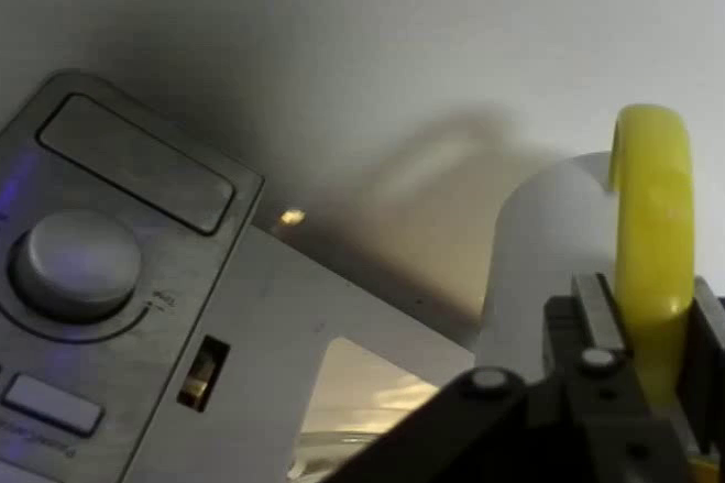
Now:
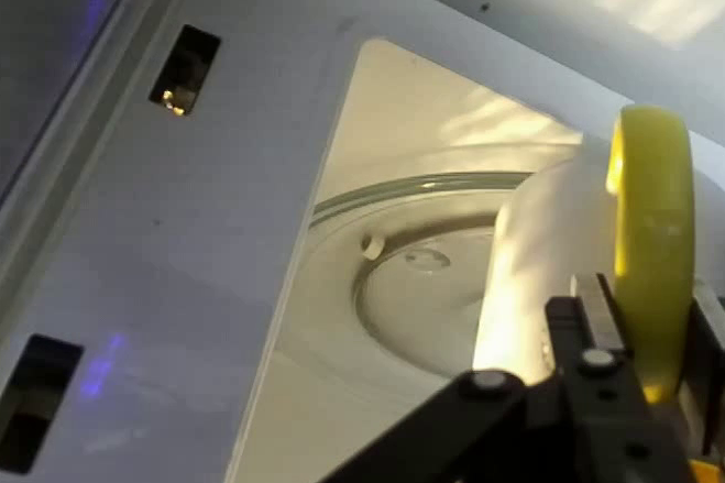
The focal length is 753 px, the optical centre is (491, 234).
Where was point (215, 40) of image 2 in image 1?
[225, 346]
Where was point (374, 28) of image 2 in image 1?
[339, 329]
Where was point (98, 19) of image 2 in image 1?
[168, 367]
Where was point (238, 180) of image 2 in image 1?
[232, 467]
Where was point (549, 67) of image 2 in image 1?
[462, 356]
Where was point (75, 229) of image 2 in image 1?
out of view
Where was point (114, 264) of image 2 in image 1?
out of view
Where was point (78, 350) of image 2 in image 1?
out of view
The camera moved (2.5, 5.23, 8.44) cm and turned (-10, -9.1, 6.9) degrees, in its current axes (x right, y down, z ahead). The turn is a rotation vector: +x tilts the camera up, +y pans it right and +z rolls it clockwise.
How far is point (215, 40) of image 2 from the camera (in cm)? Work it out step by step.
Match in image 1: (225, 346)
Lens distortion: small
Without the rotation = (225, 346) rotated by (10, 9.1, -6.9) degrees = (363, 234)
Shift in y = 234 − 40 = 194 px
Pixels from centre = 234 − 234 = 0 px
Depth = (focal length × move down − pixels from centre × move ahead) / shift = (753 × 5.23 − 0 × 8.44) / 194 = (3938.19 − 0) / 194 = 3938.19 / 194 = 20.3 cm
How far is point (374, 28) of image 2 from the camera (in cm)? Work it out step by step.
Match in image 1: (339, 329)
Lens distortion: small
Without the rotation = (339, 329) rotated by (10, 9.1, -6.9) degrees = (466, 207)
Shift in y = 207 − 28 = 179 px
Pixels from centre = 207 − 234 = -27 px
Depth = (focal length × move down − pixels from centre × move ahead) / shift = (753 × 5.23 − (-27) × 8.44) / 179 = (3938.19 − (-227.88)) / 179 = 4166.07 / 179 = 23.3 cm
